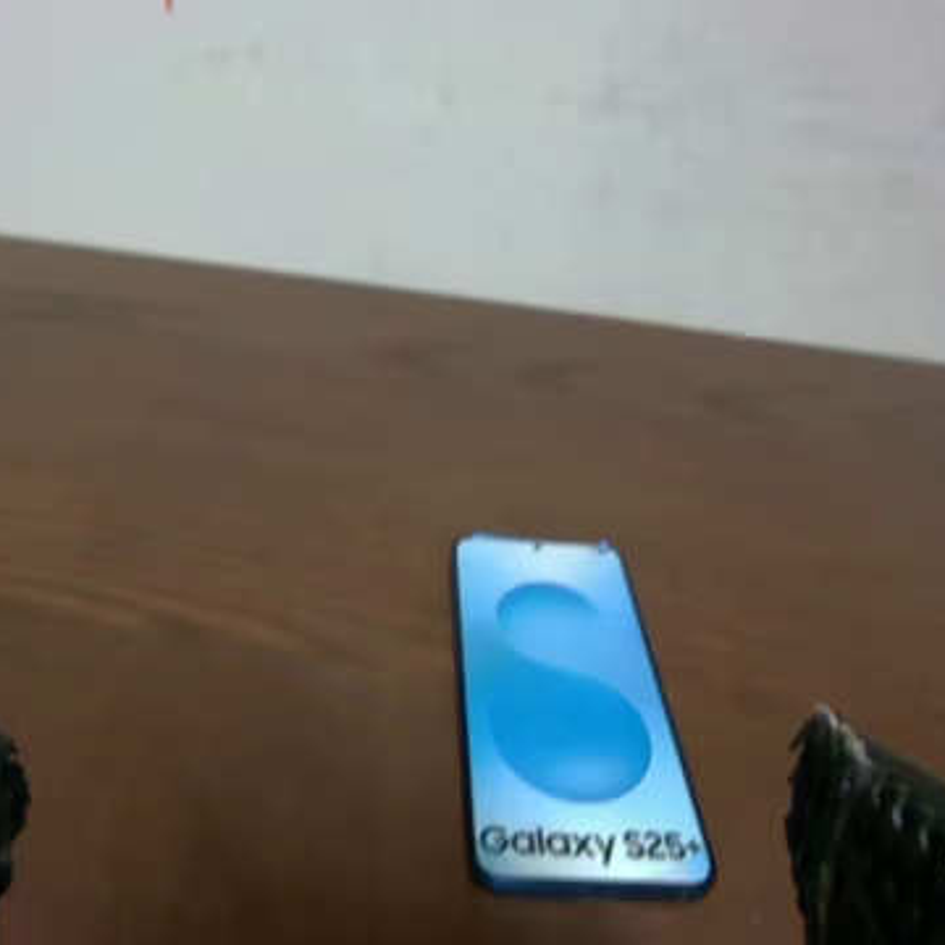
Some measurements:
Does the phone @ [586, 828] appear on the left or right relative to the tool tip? Right.
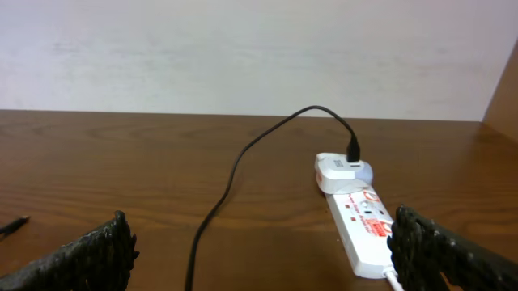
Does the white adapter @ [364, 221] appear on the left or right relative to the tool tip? Right.
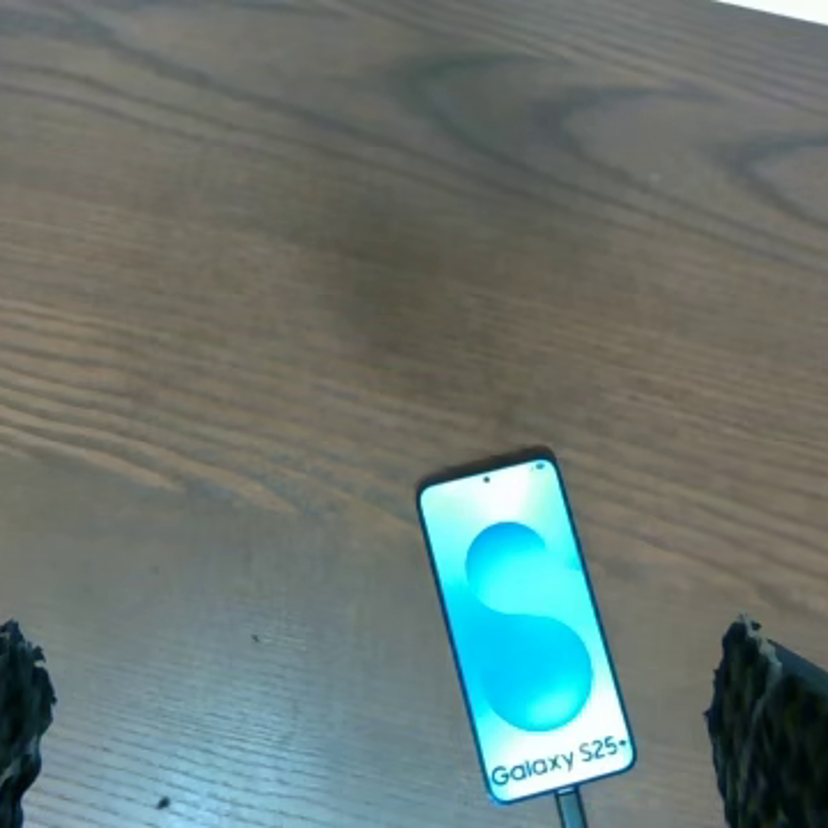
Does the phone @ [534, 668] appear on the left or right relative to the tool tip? Right.
